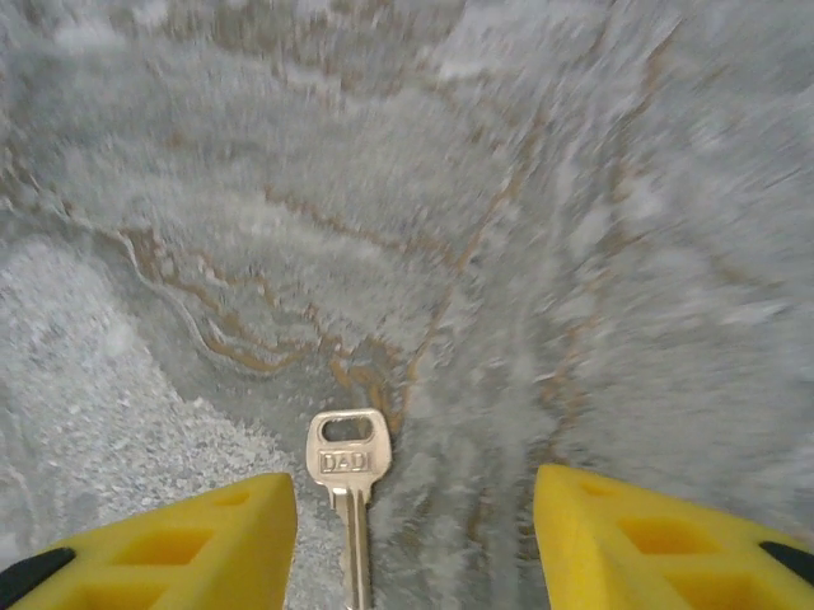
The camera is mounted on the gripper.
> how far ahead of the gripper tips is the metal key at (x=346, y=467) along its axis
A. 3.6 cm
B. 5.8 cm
A
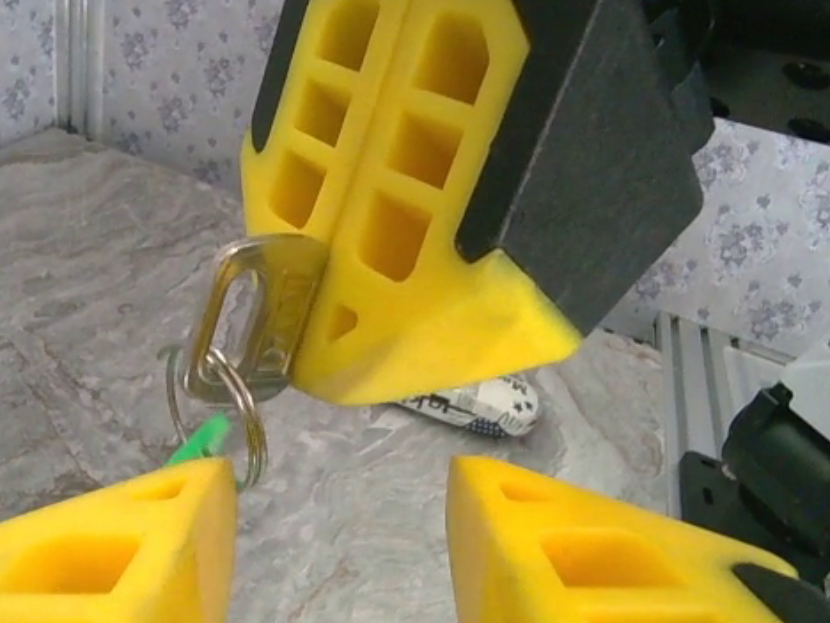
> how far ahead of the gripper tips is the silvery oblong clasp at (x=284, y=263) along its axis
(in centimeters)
1.3 cm
